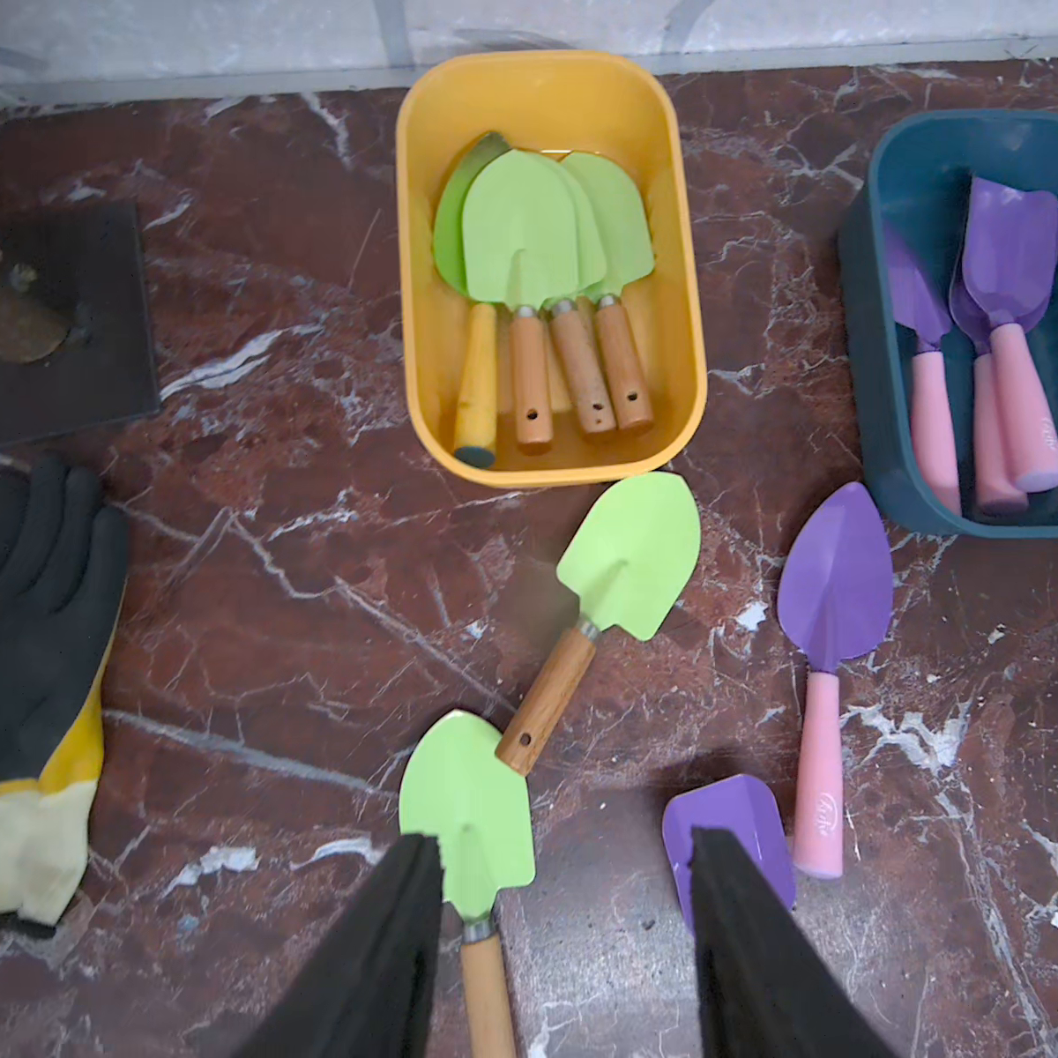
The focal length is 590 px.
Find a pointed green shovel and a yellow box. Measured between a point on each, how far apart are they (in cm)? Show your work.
Pointed green shovel: pixel (629, 563), depth ~ 37.4 cm
Yellow box: pixel (563, 100), depth ~ 38.0 cm
Gap across the image ~ 28.0 cm
Depth gap = 38.0 - 37.4 = 0.6 cm
Total distance = sqrt(gap across the image**2 + depth gap**2) = sqrt(28.0**2 + 0.6**2) = 28.0 cm
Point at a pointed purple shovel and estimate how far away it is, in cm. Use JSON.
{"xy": [840, 575], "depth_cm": 37.5}
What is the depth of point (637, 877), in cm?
34.8
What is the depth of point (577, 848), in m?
0.35
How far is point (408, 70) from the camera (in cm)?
43.3
